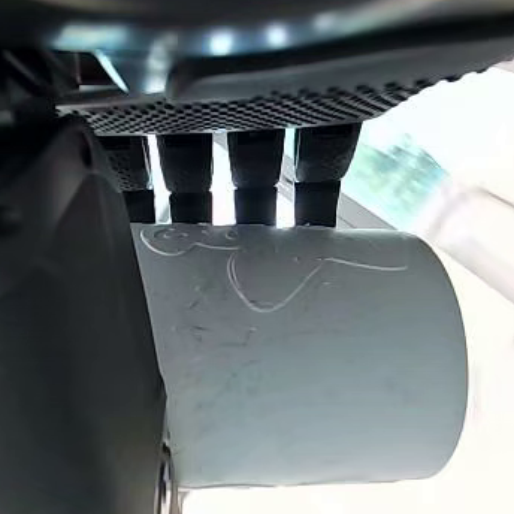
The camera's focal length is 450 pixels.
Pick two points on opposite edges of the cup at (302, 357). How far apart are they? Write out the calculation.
True size ≈ 6.0 cm
Edges: (298, 229), (306, 484)
Size in pixels = √((306 - 298)² + (484 - 229)²) = 255 px
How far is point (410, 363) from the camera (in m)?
0.10
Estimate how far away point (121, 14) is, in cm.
4.4
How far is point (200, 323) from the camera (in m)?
0.10
